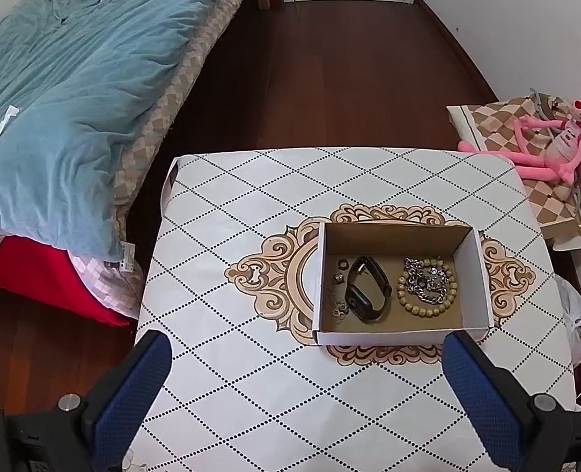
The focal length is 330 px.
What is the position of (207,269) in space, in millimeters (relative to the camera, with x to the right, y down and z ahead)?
(-108, 43, 418)

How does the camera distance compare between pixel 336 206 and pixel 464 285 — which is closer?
pixel 464 285

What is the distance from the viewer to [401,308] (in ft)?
1.20

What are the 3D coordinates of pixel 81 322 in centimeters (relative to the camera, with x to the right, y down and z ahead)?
(-67.4, 27.4, 87.8)

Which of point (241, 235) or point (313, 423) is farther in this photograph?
point (241, 235)

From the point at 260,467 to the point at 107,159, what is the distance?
478mm

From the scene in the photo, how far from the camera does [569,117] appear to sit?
625 mm

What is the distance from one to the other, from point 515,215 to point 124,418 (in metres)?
0.52

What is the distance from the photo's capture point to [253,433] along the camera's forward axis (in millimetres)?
311

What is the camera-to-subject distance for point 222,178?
49.5cm

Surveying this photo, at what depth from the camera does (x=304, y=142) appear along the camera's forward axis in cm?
114.9

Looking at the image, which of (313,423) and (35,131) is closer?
(313,423)

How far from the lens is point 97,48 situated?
1.957 ft

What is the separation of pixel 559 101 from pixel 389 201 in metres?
0.79

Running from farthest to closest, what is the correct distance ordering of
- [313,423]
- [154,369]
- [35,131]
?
[35,131] > [313,423] > [154,369]

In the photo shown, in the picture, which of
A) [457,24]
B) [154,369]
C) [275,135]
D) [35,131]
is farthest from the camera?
[457,24]

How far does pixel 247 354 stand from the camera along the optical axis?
0.36 m

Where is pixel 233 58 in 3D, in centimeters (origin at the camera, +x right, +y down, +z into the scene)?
(-30.5, -92.4, 152.8)

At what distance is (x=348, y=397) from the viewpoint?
322mm

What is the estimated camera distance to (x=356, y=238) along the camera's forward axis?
374 mm

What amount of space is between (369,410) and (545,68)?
112.5 centimetres

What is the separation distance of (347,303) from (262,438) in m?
0.18

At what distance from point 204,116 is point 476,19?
4.387 feet
